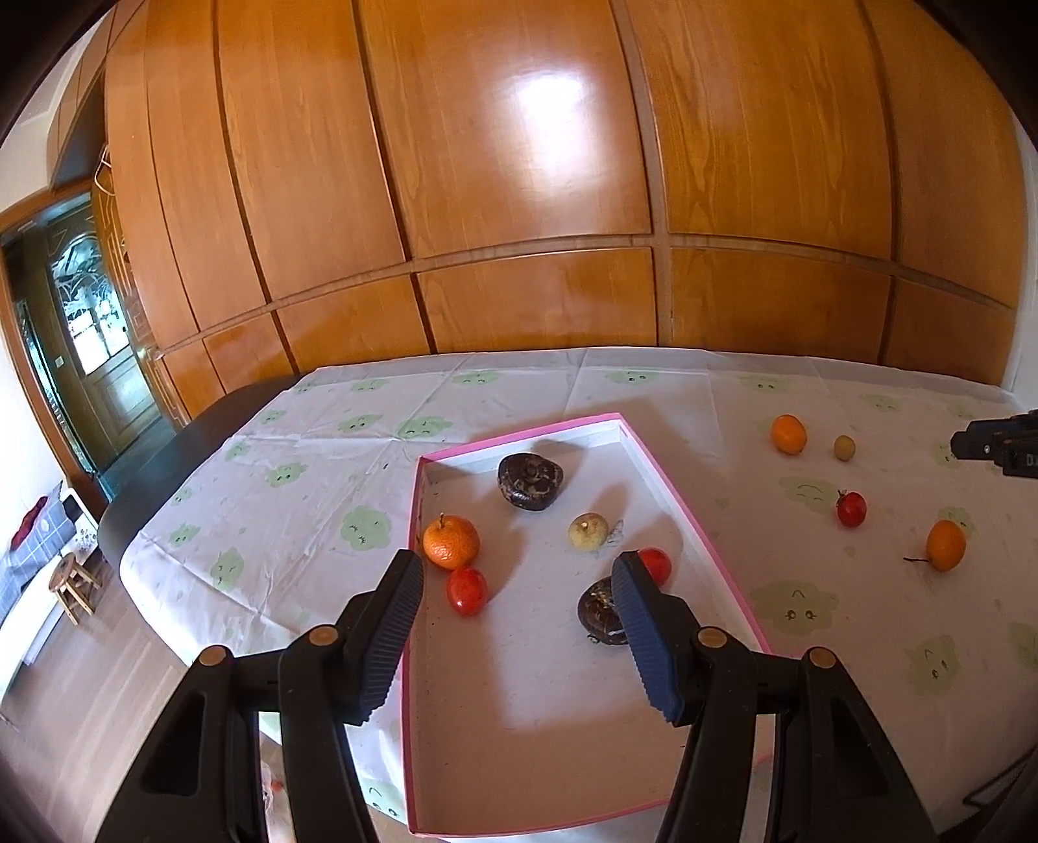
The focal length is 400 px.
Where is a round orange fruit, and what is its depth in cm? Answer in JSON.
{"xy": [448, 539], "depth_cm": 26.0}
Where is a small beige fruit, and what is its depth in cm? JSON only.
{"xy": [589, 531], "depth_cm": 25.9}
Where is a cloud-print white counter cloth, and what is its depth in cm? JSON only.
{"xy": [290, 522], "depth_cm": 35.8}
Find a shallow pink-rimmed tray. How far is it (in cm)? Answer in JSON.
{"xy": [531, 727], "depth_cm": 17.7}
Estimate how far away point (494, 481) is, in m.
0.35
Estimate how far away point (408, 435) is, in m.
0.45
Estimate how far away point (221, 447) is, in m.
0.55
